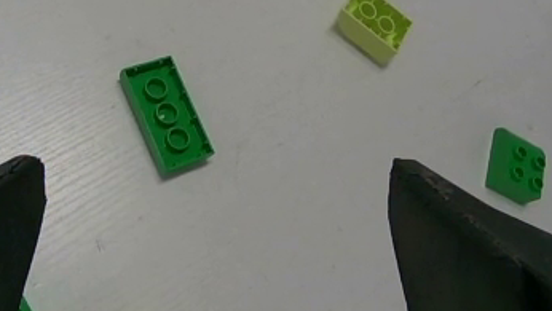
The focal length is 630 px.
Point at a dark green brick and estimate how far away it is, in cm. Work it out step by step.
Location: (153, 86)
Opposite edges: (144, 64), (189, 168)
Size in the image = sqrt((189 - 144)**2 + (168 - 64)**2) = 113 px
True size ~ 6.6 cm
Depth = focal length * true size / size in the image = 630 * 6.6 / 113 = 36.8 cm
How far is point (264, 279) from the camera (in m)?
0.352
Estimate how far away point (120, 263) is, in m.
0.327
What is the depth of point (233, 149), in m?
0.375
